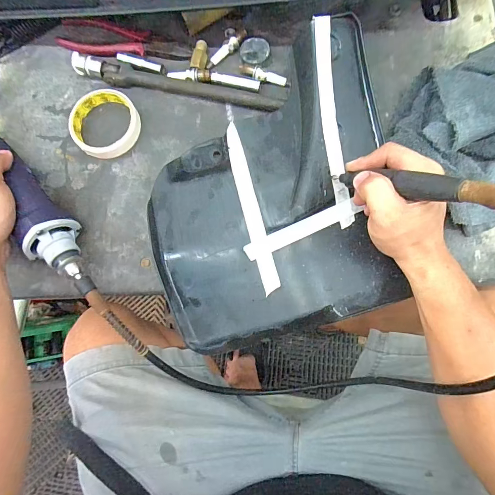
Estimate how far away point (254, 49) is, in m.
0.432
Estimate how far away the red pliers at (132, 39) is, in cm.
44.8
